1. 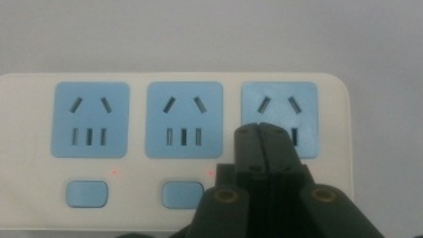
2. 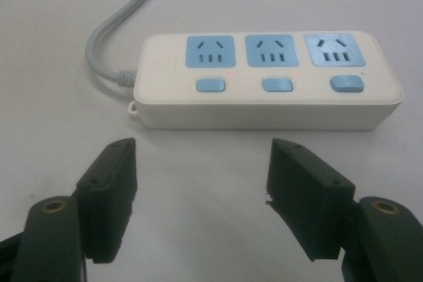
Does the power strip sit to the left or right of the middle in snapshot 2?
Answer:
right
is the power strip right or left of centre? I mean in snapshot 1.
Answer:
left
